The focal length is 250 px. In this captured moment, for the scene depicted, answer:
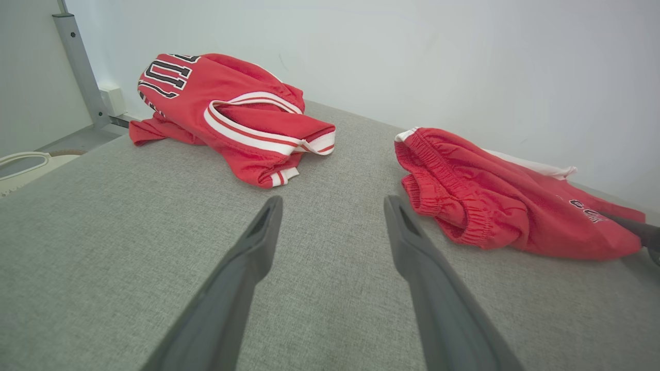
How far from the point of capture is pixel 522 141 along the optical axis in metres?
0.540

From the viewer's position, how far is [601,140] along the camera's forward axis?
0.491m

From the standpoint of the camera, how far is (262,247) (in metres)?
0.083

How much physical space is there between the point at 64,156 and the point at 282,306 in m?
0.717

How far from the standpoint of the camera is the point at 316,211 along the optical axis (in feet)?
0.754

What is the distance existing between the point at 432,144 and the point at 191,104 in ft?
0.821

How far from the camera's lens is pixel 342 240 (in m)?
0.210

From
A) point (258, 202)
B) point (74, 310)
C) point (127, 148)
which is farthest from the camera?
point (127, 148)

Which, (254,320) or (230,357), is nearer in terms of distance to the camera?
(230,357)

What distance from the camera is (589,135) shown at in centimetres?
49.3

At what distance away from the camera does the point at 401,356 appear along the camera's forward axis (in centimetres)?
15.7

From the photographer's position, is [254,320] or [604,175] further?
[604,175]

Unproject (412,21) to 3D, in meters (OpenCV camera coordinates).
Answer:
(0.164, -0.351, 0.485)

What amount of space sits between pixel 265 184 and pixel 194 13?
2.083 feet

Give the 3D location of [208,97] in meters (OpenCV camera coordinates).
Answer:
(-0.135, -0.110, 0.271)

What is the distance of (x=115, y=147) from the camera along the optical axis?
0.901ft

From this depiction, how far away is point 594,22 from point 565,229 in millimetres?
470

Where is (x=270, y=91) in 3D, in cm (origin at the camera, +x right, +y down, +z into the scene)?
(-7.3, -12.8, 30.2)

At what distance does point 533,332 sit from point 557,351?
0.019 m

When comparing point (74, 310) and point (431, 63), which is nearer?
point (74, 310)

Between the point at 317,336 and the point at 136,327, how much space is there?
4.48 inches

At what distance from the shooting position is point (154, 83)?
281 mm

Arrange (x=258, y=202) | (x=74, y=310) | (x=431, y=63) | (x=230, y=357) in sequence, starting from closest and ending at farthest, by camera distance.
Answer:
(x=230, y=357), (x=74, y=310), (x=258, y=202), (x=431, y=63)
